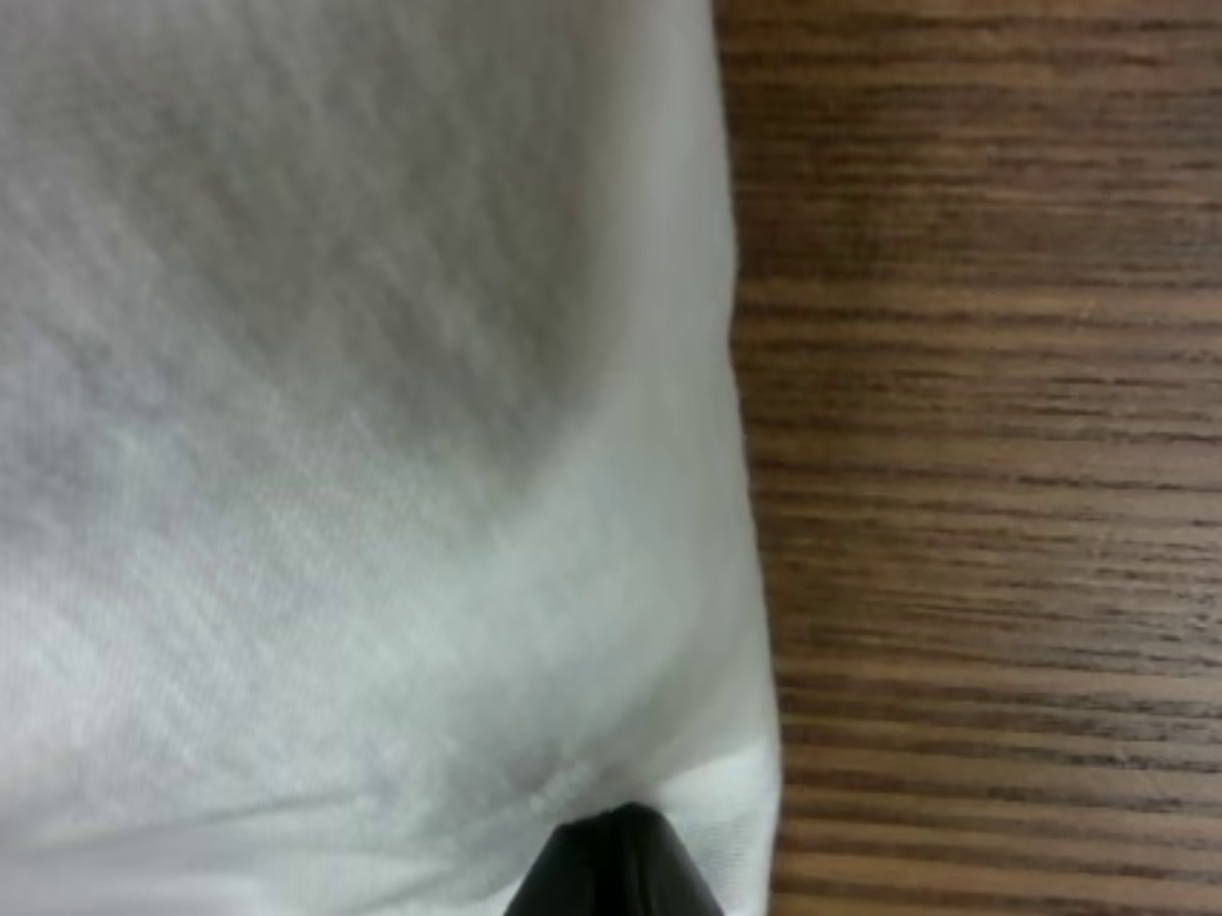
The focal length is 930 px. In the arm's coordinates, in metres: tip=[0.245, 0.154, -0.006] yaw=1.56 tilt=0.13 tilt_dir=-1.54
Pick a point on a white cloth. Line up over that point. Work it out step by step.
White cloth: pixel (236, 582)
Going straight down, the gripper lands at: (616, 818)
Error right in the image ≈ -0.038 m
Error up in the image ≈ 0.027 m
Image right, in the arm's axes = (cos(yaw), sin(yaw)) = (cos(1.56), sin(1.56)) = (0.011, 1.000)
Image up, in the arm's axes = (-sin(yaw), cos(yaw)) = (-1.000, 0.011)
Move = error right * image right + error up * image up = -0.038 * (0.011, 1.000) + 0.027 * (-1.000, 0.011) = (-0.027, -0.038) m
New position = tip + move = (0.245, 0.154) + (-0.027, -0.038) = (0.218, 0.116) m
Length of the move = sqrt((-0.027)^2 + (-0.038)^2) = 0.047 m
Lined up already (within 0.02 m)? 0.047 >= 0.02, so no
